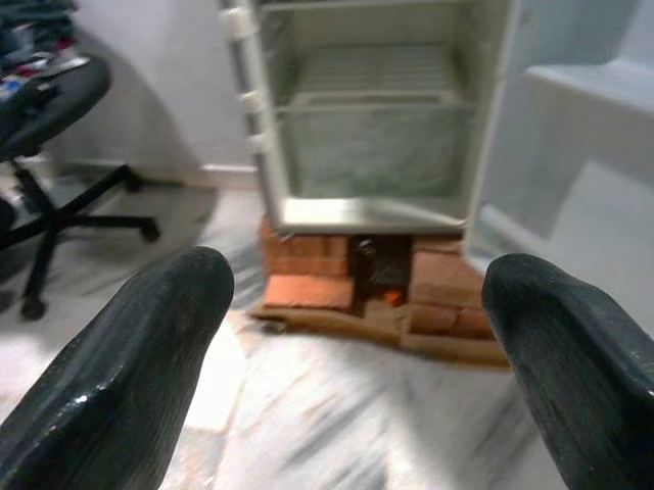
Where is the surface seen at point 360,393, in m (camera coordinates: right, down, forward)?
(0.065, 0.309, 0.865)

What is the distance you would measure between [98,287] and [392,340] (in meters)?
0.797

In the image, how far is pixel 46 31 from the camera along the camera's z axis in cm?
96.4

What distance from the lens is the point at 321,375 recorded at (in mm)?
897

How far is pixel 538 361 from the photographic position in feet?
0.258

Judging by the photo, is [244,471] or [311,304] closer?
[244,471]

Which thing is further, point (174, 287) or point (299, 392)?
point (299, 392)

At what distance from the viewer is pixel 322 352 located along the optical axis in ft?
3.075

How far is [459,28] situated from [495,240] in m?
0.507

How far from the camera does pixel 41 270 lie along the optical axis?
43.38 inches

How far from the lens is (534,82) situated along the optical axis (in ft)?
1.670

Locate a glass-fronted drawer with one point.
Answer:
(378, 152)

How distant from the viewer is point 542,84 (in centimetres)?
50.5

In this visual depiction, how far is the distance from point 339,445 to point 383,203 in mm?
506

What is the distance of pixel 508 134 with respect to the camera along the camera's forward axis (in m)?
0.568

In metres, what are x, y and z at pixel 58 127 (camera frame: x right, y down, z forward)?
(-0.605, -0.265, 0.924)

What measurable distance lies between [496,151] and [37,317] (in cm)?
112.4

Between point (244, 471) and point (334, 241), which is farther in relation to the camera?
point (334, 241)
